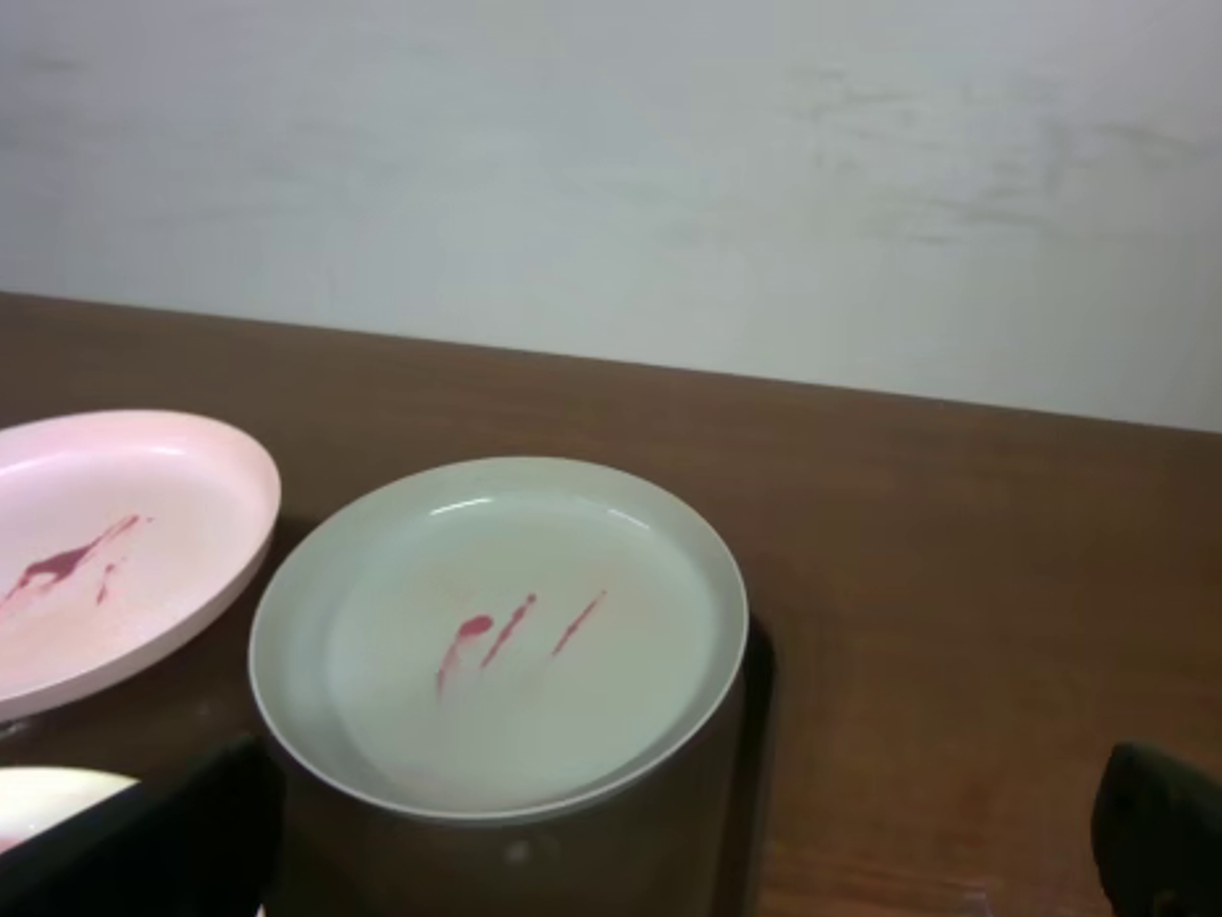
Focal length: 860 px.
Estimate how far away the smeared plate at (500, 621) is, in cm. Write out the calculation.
Actual size ≈ 18.4 cm
Opposite edges: (253, 641), (742, 641)
Apparent size = 742 − 253 = 489 px
Distance from the camera = focal length × actual size ÷ apparent size = 860 × 18.4 ÷ 489 = 32.4 cm
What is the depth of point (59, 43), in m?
0.581
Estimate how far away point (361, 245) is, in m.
0.623
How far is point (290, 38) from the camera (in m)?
0.562
